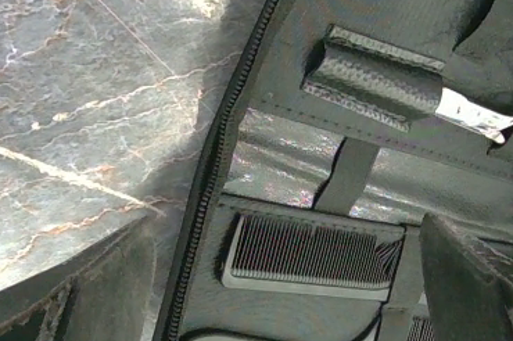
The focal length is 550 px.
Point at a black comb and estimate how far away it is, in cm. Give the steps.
Location: (277, 255)
Endpoints: (308, 294), (315, 224)
Size in the image = √((315 - 308)² + (294 - 224)²) = 70 px
Actual size ≈ 2.8 cm
Distance from the camera = focal length · actual size / size in the image = 550 · 2.8 / 70 = 22.0 cm
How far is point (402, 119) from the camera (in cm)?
20.8
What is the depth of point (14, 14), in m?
0.143
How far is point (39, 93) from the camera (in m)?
0.155
